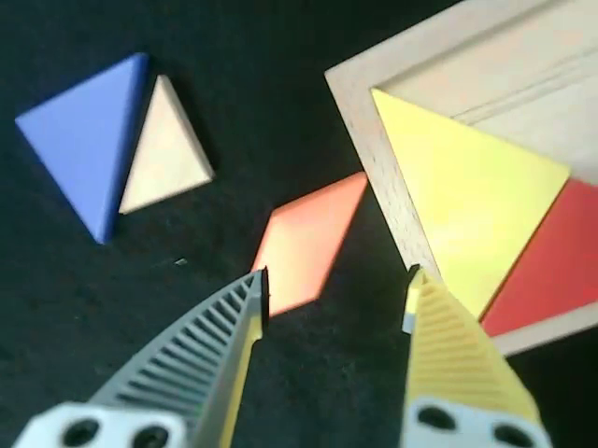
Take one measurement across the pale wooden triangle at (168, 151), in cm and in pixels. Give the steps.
Actual span ≈ 2.3 cm
Edge pixels: (138, 143), (209, 163)
Span in pixels = √((209 - 138)² + (163 - 143)²) = 74 px
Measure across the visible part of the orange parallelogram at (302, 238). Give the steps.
Actual span ≈ 2.7 cm
Edge pixels: (268, 224), (337, 253)
Span in pixels = √((337 - 268)² + (253 - 224)²) = 75 px
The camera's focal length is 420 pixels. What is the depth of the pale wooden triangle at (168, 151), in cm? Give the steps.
Depth = focal length × actual span / span in pixels = 420 × 2.3 / 74 = 13.1 cm
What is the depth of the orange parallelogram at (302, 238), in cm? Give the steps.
Depth = focal length × actual span / span in pixels = 420 × 2.7 / 75 = 15.1 cm
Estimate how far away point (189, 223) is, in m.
0.153
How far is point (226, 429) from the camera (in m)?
0.086
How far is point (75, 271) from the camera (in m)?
0.162
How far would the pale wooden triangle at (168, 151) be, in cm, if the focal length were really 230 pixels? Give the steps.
Depth = focal length × actual span / span in pixels = 230 × 2.3 / 74 = 7.1 cm
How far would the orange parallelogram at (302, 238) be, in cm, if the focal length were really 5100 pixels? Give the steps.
Depth = focal length × actual span / span in pixels = 5100 × 2.7 / 75 = 183.6 cm
